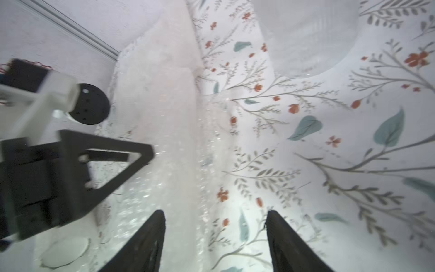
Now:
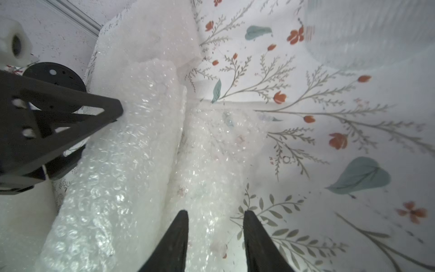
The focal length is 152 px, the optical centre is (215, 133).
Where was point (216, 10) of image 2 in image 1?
[213, 32]
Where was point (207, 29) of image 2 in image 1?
[207, 47]
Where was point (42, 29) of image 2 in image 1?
[74, 59]
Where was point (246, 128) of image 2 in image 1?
[237, 111]
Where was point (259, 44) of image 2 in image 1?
[243, 54]
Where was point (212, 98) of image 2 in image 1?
[213, 94]
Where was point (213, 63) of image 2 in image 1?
[212, 70]
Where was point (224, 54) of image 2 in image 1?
[219, 63]
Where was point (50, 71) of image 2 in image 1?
[83, 90]
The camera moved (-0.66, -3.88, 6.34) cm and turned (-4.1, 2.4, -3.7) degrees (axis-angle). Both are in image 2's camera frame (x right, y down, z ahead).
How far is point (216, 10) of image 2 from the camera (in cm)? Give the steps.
Same point in image 1: (213, 32)
Lens distortion: small, but non-square pixels can throw off triangulation
Depth ≈ 22.4 cm
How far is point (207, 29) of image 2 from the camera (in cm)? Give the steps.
Same point in image 1: (207, 47)
Lens distortion: small, but non-square pixels can throw off triangulation
Depth ≈ 22.4 cm
